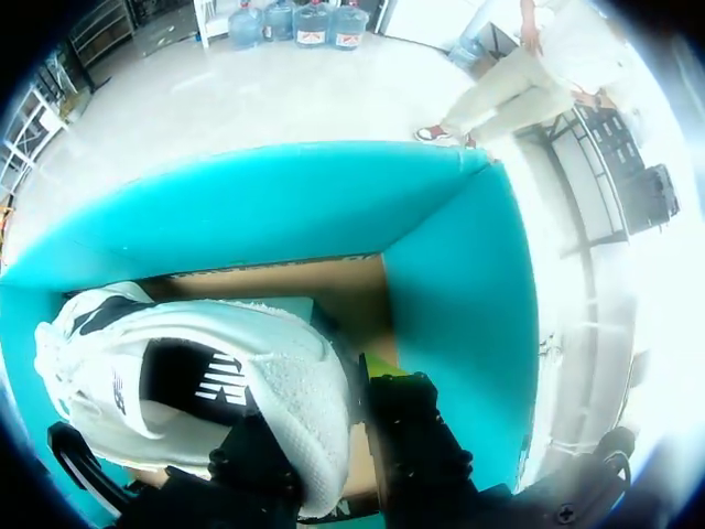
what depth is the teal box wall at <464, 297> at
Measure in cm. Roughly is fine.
About 10 centimetres from the camera.
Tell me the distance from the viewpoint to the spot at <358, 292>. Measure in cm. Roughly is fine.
Maybe 20 centimetres.
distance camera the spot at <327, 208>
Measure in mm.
95 millimetres from the camera.
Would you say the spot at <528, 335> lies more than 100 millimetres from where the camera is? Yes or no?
no
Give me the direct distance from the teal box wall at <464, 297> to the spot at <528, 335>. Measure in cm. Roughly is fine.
~4 centimetres
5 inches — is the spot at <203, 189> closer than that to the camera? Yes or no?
yes
